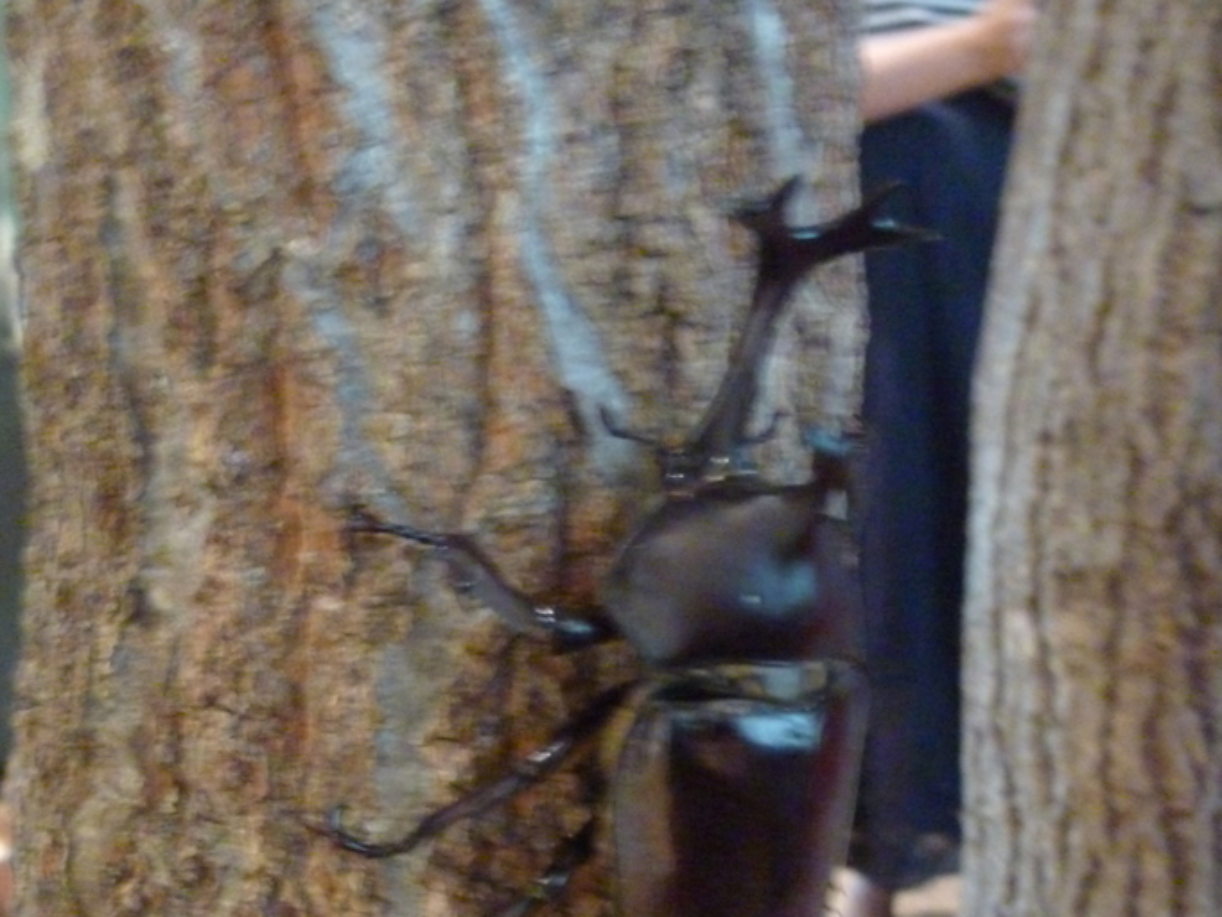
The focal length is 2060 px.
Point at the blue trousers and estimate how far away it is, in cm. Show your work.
Pixel: (921, 474)
Opposite edges: (901, 882), (941, 106)
Size in the image = sqrt((941 - 901)**2 + (882 - 106)**2) = 777 px
Physical size ~ 78.5 cm
Distance from the camera = focal length * physical size / size in the image = 2060 * 78.5 / 777 = 208.1 cm
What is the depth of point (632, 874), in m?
0.832
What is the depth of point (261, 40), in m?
0.786
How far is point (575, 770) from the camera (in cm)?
84.4
